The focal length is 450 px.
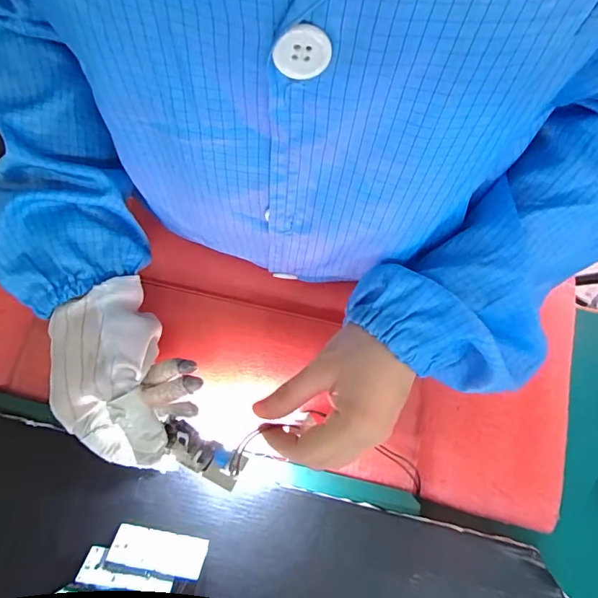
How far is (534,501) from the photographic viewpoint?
1.078 ft

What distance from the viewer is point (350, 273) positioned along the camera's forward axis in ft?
1.032

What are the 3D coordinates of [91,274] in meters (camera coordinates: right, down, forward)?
(-0.133, -0.016, 0.286)

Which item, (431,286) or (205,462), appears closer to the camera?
(431,286)

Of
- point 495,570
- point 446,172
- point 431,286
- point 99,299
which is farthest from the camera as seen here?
point 495,570

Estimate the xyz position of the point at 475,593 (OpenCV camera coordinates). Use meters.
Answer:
(0.122, 0.204, 0.308)

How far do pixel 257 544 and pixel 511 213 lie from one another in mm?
283

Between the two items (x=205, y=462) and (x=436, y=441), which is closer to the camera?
(x=205, y=462)

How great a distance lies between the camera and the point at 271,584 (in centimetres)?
31.6

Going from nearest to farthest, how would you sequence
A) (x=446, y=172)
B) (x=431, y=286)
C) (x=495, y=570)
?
(x=446, y=172), (x=431, y=286), (x=495, y=570)

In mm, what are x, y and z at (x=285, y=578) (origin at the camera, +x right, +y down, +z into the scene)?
(-10, 199, 316)

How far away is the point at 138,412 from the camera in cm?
27.7

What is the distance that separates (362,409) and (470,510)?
0.527 ft

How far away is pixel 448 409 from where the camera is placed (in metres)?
0.355

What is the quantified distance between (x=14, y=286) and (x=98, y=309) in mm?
56

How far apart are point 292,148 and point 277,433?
0.172 meters

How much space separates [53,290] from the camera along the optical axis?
0.918 ft

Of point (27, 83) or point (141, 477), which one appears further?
point (141, 477)

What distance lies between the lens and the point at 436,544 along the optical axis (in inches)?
12.46

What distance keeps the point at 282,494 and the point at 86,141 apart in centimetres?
28.8

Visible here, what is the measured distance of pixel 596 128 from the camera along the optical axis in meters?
0.253

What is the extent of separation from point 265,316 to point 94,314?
139mm

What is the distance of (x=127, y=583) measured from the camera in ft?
1.005
